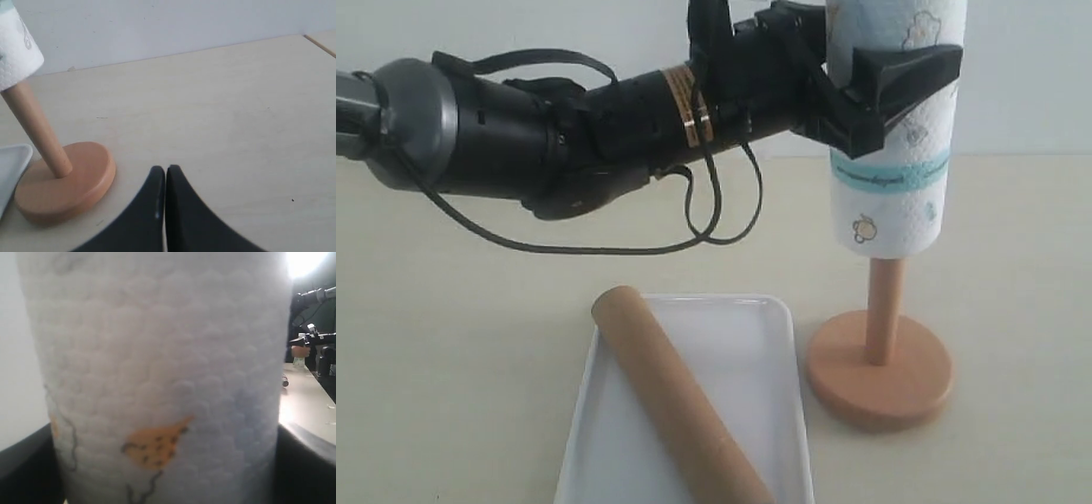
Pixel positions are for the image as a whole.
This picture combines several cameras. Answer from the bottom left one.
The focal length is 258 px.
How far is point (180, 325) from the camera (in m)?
0.056
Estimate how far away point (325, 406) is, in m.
0.968
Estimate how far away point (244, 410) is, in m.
0.067
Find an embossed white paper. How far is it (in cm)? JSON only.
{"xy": [162, 383], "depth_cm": 5.9}
